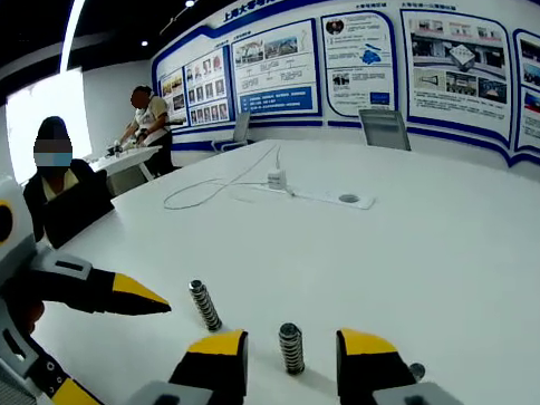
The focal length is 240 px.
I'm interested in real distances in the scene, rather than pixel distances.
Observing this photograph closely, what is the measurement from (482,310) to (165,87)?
4.828 m

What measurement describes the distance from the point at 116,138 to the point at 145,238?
14.827 feet

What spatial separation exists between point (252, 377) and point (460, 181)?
676 millimetres

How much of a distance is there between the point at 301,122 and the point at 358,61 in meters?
0.898

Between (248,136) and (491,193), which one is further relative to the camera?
(248,136)

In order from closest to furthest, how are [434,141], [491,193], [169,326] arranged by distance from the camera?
1. [169,326]
2. [491,193]
3. [434,141]

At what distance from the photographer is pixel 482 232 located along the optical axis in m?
0.273

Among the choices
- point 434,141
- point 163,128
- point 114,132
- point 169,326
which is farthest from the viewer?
point 114,132

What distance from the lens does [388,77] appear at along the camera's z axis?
64.67 inches

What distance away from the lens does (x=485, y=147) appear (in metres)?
1.292

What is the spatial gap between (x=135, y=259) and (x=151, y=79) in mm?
5054

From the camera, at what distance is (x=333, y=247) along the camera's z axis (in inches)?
12.07

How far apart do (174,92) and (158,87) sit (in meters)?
0.659

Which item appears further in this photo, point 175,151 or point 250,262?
point 175,151

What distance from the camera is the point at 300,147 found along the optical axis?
3.207 ft

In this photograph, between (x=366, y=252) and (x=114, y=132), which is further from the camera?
(x=114, y=132)

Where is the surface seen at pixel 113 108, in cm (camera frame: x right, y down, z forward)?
(-303.9, -184.2, 351.4)

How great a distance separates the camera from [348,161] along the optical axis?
2.330 ft

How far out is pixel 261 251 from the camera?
0.319m

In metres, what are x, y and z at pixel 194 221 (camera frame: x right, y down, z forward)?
(-0.146, 0.035, 0.436)

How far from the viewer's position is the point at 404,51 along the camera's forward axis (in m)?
1.442

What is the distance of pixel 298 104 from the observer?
2.338 meters

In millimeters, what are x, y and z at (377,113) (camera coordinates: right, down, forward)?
(666, -583, 1303)
